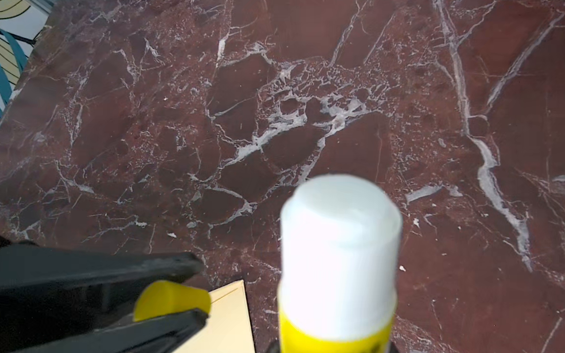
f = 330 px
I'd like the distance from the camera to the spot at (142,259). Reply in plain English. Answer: Somewhere near 16.8 cm.
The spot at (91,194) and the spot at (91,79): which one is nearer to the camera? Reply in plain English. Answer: Going with the spot at (91,194).
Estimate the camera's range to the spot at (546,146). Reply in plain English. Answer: 25.5 cm or so.
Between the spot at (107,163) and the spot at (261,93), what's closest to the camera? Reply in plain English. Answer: The spot at (261,93).
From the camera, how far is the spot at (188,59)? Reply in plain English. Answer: Roughly 49.9 cm from the viewpoint.
